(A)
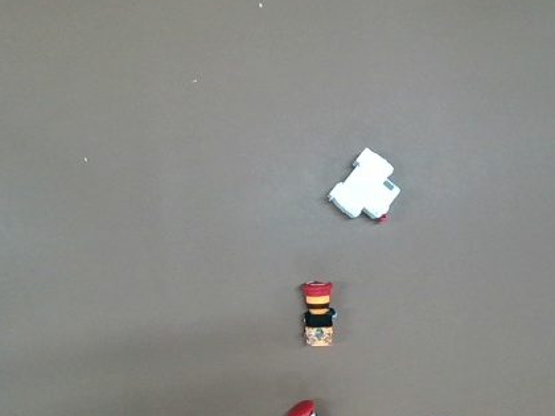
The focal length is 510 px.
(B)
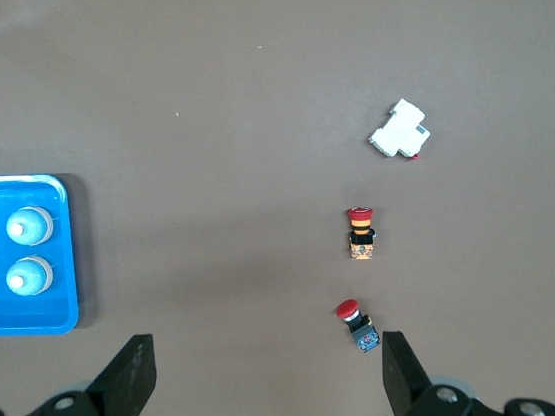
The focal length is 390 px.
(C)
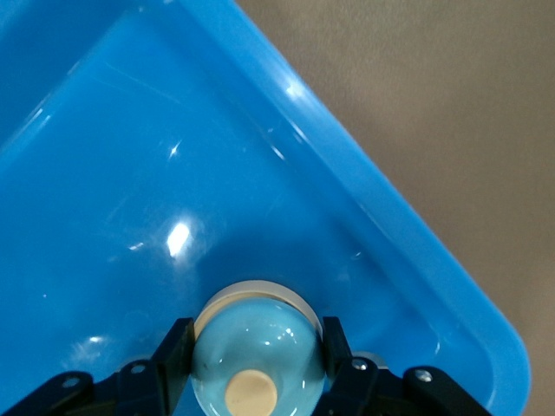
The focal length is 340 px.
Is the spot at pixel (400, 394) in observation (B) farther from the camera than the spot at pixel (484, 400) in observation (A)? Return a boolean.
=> false
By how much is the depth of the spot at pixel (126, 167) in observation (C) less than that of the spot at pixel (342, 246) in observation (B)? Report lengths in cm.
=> 46.5
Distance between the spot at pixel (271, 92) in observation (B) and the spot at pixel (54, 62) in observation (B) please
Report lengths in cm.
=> 35.3
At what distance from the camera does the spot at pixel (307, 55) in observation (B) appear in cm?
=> 58.9
